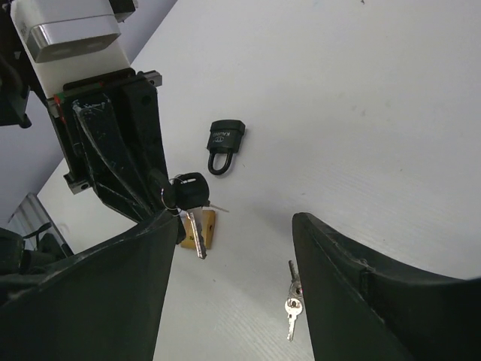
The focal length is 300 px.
in the photo, which way should the gripper shift sideways to get out of the way of the black padlock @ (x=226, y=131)?
right
As seen in the frame, on which horizontal side of the fingertips is the key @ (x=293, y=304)?
right
vertically in the picture, does the black padlock go down or up to reach the key?
down
If the camera-carrying gripper advances 12cm, do the fingertips travel past the point even with the black padlock?
nope
